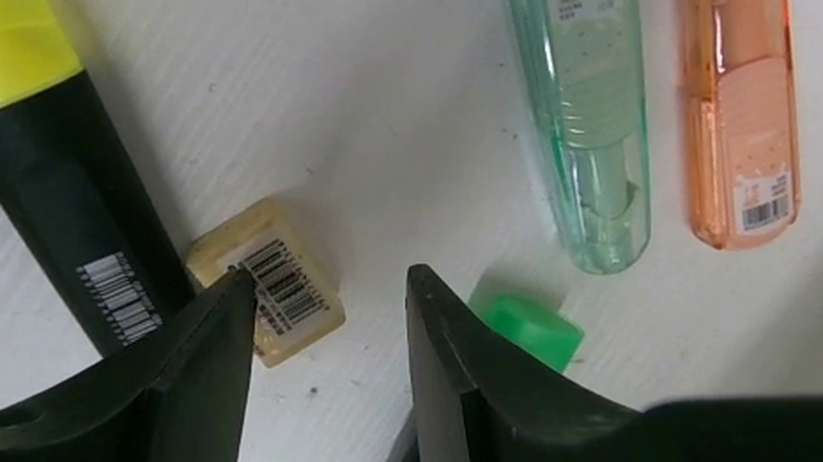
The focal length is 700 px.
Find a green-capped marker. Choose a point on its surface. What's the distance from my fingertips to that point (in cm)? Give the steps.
Where the fingertips would meet: at (329, 285), depth ≈ 14.9 cm
Green-capped marker: at (526, 323), depth ≈ 16.8 cm
Ahead = object depth - fingertip depth = 16.8 - 14.9 = 1.9 cm
Right of the fingertips ≈ 4.7 cm
Down from the fingertips ≈ 1.2 cm
Total distance = √(ahead² + right² + down²) = √(1.9² + 4.7² + 1.2²) = 5.2 cm
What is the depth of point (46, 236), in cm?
13.9
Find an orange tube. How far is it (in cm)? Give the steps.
Location: (740, 66)
Edges: (680, 73), (791, 68)
Span in pixels = √((791 - 680)² + (73 - 68)²) = 111 px
True span ≈ 2.5 cm
Depth = focal length × true span / span in pixels = 700 × 2.5 / 111 = 15.8 cm
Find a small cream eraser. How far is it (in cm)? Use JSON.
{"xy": [266, 282], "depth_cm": 14.7}
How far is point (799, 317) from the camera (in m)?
0.204
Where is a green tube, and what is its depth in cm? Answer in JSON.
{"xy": [581, 91], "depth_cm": 15.2}
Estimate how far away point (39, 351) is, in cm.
16.1
